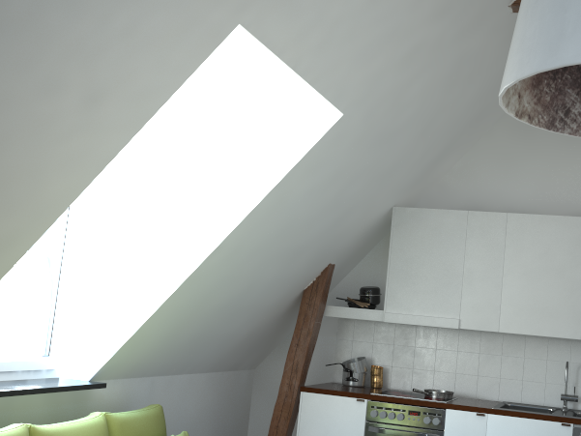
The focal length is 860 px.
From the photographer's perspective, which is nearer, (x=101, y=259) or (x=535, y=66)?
(x=535, y=66)

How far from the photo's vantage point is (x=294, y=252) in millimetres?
5948

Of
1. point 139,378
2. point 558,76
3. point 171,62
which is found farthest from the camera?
point 139,378

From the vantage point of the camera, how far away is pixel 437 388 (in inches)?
270

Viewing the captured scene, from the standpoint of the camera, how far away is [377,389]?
6.86m

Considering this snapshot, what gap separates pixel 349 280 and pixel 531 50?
222 inches

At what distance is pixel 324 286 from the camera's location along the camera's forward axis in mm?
6680

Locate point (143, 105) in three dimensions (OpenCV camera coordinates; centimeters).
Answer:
(-58, -45, 347)

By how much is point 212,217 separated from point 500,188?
9.44 ft

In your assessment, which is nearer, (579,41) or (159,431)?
(579,41)

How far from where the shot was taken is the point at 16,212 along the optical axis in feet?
11.3

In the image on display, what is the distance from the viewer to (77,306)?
5.24 meters

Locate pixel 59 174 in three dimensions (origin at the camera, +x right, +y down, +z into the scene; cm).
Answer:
(-89, -17, 344)

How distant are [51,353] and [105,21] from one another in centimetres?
273

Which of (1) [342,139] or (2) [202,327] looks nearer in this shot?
(1) [342,139]

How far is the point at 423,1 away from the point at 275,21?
115 cm

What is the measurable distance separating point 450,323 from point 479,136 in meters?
1.61

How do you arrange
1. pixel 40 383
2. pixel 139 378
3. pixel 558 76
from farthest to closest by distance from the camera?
pixel 139 378 > pixel 40 383 > pixel 558 76

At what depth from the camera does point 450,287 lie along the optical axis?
647 centimetres

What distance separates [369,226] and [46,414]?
2889 mm

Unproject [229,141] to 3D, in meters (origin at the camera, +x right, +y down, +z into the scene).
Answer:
(-0.35, -0.44, 5.04)

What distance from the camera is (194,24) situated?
330 cm

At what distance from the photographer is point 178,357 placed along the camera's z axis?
589cm
